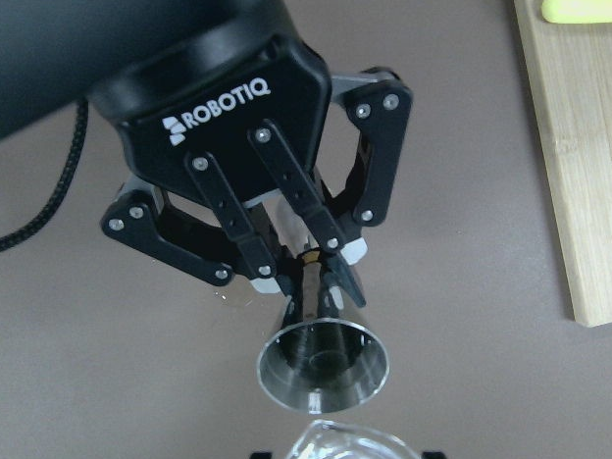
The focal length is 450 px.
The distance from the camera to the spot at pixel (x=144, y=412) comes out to fifteen inches.
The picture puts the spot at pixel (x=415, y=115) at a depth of fourteen inches.
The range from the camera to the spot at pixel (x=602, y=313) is fourteen inches.
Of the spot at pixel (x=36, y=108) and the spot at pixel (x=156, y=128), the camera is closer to the spot at pixel (x=36, y=108).
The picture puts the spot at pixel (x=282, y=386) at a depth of seven inches.
